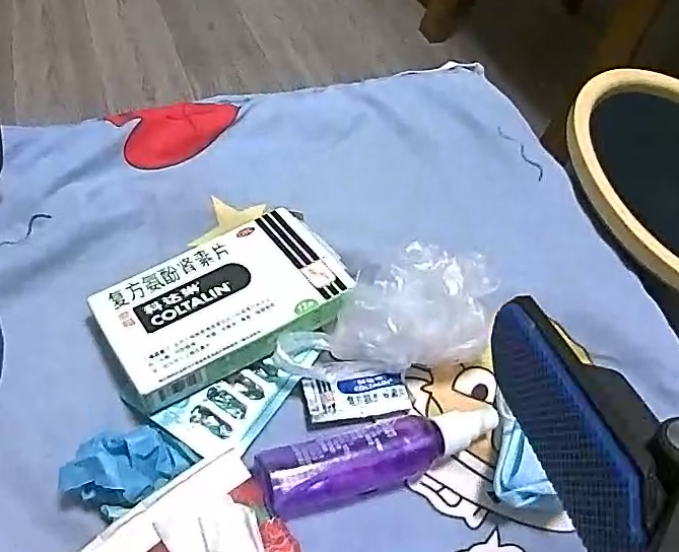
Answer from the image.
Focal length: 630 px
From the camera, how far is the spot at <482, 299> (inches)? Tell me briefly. The z-distance from the camera to the spot at <482, 299> is 14.2 in.
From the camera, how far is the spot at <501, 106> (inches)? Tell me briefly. The z-distance from the camera to the spot at <501, 106> is 19.2 in.
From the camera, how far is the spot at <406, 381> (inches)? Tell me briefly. The z-distance from the camera to the spot at <406, 381> is 13.5 in.
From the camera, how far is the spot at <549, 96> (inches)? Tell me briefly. The z-distance from the camera to the spot at <549, 96> is 36.5 in.
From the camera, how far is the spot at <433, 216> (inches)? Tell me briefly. The z-distance from the camera to the spot at <433, 216> is 16.1 in.
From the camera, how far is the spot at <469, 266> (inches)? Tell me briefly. The z-distance from the camera to the spot at <469, 266> is 13.4 in.
